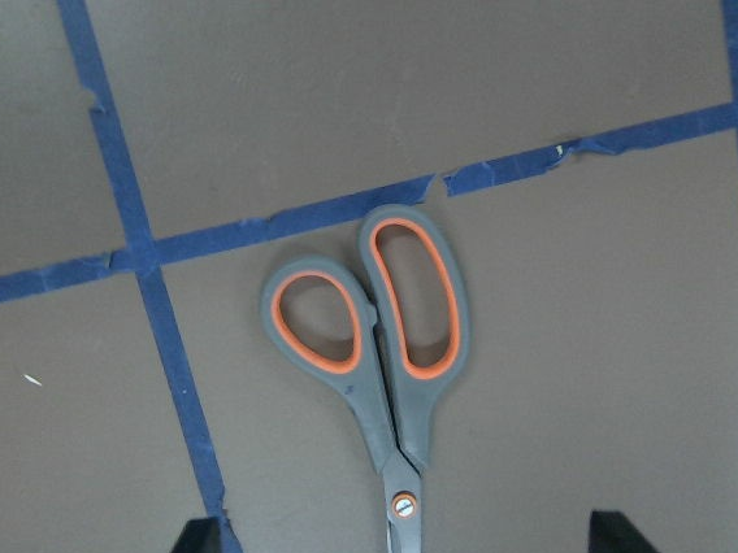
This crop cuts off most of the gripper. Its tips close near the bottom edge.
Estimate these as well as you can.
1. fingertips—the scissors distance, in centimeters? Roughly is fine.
9 cm
